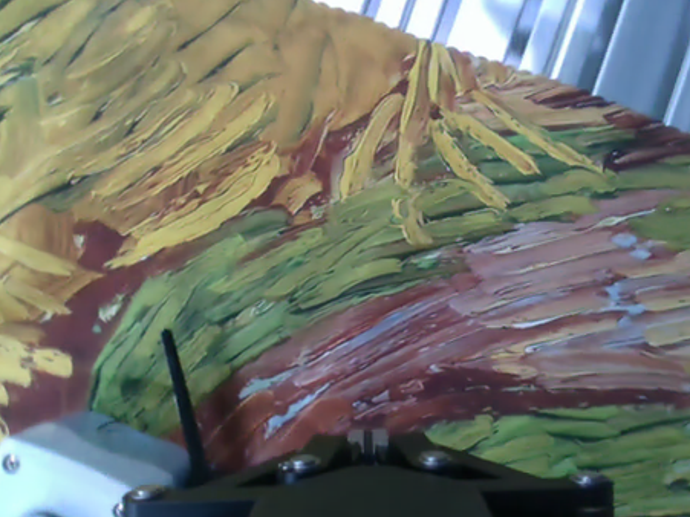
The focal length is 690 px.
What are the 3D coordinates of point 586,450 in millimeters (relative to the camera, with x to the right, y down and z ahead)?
(122, 97, 346)

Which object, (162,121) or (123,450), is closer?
(123,450)

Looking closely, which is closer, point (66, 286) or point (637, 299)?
point (637, 299)

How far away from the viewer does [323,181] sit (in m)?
0.364

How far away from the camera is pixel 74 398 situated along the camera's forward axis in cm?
37.3

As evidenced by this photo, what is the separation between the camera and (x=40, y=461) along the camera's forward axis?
0.299m

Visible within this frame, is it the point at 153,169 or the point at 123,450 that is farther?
the point at 153,169

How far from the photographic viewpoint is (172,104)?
0.373m

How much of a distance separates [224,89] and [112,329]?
140mm

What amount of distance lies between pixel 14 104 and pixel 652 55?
1.106 feet

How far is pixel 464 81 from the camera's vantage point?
1.173 feet

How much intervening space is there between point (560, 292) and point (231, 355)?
0.570 ft

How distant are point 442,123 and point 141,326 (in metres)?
0.191

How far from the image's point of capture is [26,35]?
381 mm

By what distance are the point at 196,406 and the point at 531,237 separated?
0.640ft

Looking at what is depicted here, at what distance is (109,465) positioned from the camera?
0.311 meters

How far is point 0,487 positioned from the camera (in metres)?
0.300

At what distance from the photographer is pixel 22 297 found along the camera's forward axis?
0.376 metres

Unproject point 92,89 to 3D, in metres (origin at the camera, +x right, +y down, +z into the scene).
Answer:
(-0.134, -0.090, 0.376)

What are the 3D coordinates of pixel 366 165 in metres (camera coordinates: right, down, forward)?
(0.011, -0.049, 0.362)

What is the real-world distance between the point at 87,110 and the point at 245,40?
9.2 centimetres
